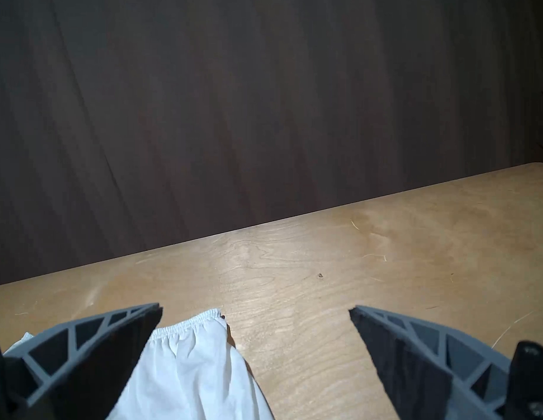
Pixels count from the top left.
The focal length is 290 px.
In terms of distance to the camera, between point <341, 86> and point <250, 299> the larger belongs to point <341, 86>.
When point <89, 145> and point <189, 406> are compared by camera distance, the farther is point <89, 145>.
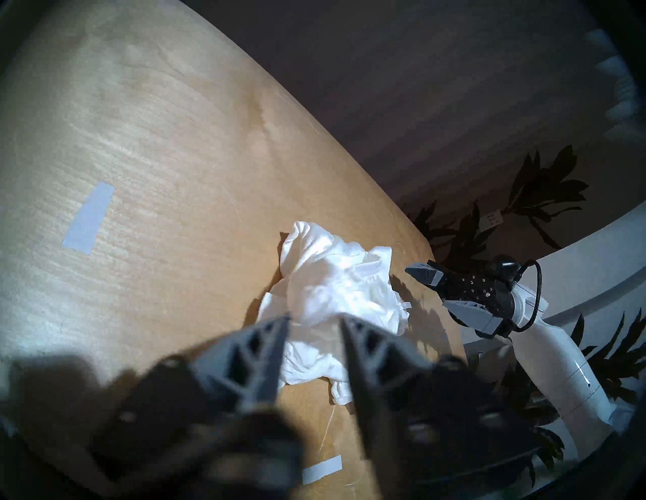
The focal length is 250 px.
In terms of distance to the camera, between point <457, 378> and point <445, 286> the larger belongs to point <445, 286>.
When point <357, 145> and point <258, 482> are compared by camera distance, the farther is point <357, 145>.
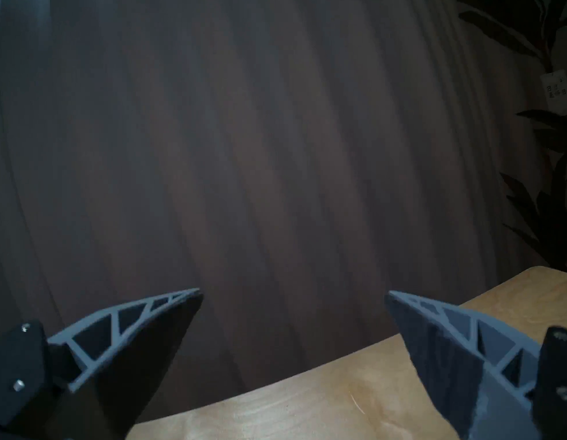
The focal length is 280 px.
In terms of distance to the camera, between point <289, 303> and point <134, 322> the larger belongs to point <289, 303>.
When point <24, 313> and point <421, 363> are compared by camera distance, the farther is point <24, 313>.
